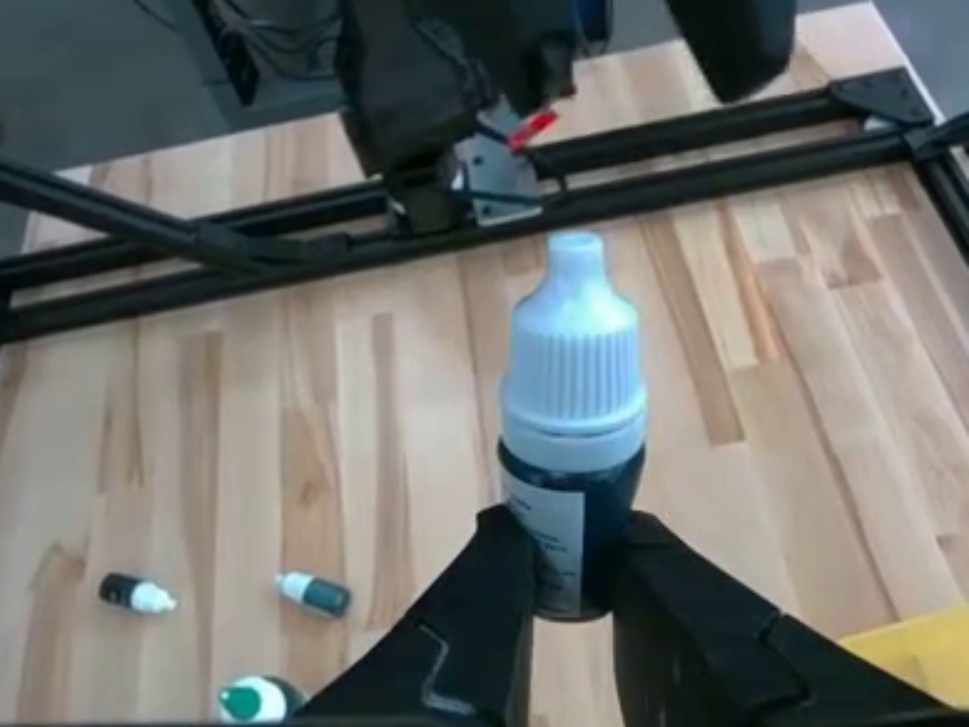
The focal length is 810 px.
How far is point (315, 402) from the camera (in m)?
0.578
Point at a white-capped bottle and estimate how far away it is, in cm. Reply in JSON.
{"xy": [574, 397], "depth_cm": 8.9}
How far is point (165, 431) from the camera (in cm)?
58.3
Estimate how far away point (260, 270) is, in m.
0.615
